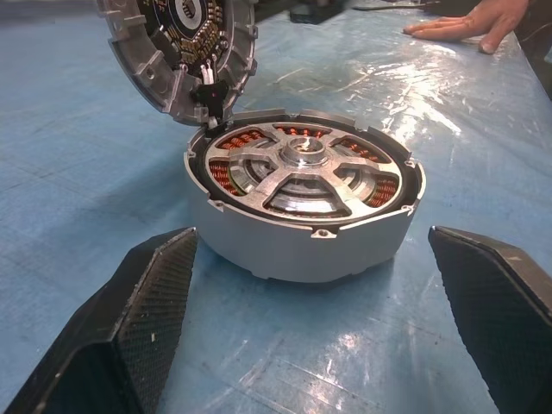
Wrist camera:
Please tell me whether the spoked rotor near (302, 173) or pixel (525, 189) is farther from the camera.
Answer: That's pixel (525, 189).
Determine whether the motor housing near (305, 207) or pixel (337, 36) is closer to the camera.
Answer: That's the motor housing near (305, 207).
Does pixel (182, 383) fall at a range of less than 6 centimetres from the camera?
Answer: no
I'd like the distance from the camera to pixel (387, 285). Answer in centimeters.
Answer: 13.1 centimetres from the camera.
How far off is pixel (379, 389) from whoever took this picture in centimeters?
Answer: Roughly 10.0 centimetres.
Find the depth of pixel (327, 103). Answer in centimeters.
Answer: Its depth is about 28.3 centimetres.
Need depth of pixel (414, 380) from the camera. Answer in centimeters.
Answer: Maybe 10.3 centimetres.
